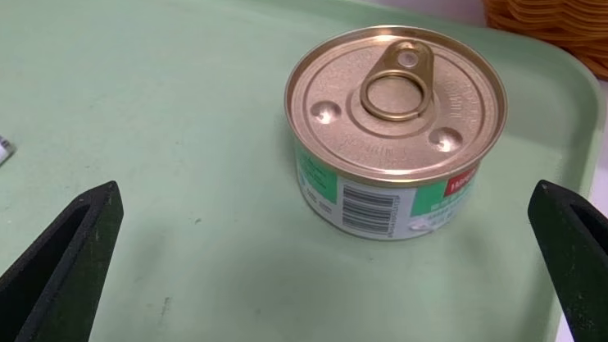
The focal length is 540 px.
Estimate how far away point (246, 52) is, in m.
0.251
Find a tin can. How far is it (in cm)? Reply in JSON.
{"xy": [395, 100], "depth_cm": 16.5}
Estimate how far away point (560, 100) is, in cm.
21.2
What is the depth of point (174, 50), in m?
0.255
